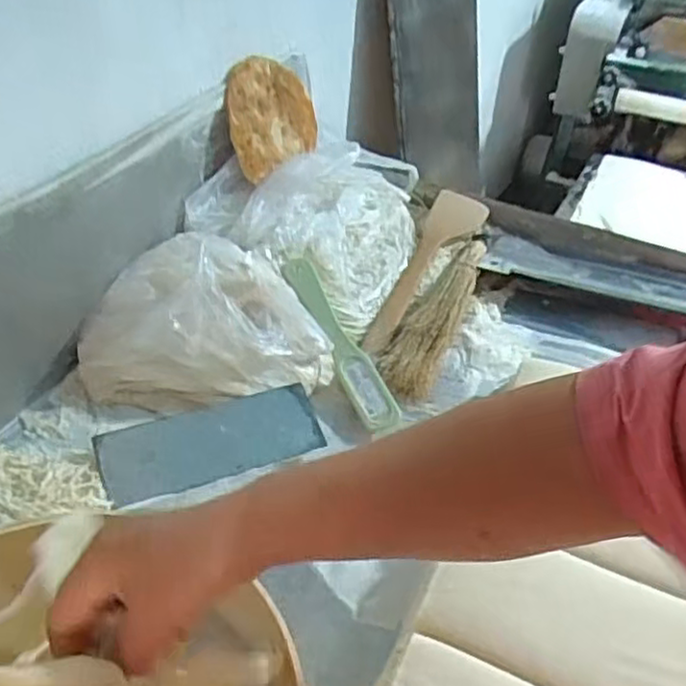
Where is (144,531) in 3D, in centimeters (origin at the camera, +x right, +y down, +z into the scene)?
(-10.3, 9.8, 36.8)

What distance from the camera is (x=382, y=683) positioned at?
0.48 metres

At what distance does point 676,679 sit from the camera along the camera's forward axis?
1.474 ft

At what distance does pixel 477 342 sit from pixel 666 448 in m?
0.47

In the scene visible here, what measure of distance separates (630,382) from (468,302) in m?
0.48

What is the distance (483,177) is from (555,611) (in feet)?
5.56

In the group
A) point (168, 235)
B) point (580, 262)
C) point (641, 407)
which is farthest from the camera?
point (580, 262)

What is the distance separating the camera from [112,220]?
688mm

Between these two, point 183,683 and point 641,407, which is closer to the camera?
point 641,407

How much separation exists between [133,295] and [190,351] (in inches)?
3.72

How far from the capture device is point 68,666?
1.131ft

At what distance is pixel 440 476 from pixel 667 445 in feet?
0.37

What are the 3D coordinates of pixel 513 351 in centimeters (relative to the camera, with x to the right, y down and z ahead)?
(18.3, 0.9, 76.2)

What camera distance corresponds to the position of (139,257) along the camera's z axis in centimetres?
73.5

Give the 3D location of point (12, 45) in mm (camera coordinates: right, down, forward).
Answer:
(-475, -427, 1017)

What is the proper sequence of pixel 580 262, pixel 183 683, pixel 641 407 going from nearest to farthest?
pixel 641 407 → pixel 183 683 → pixel 580 262

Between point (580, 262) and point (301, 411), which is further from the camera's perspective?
point (580, 262)

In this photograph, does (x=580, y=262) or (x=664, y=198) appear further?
(x=664, y=198)

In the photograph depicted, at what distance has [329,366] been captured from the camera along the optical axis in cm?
72.3

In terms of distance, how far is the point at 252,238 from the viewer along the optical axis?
2.579ft

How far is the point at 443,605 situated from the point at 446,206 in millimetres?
552

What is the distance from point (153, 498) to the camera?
0.60 metres

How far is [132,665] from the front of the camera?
362 millimetres
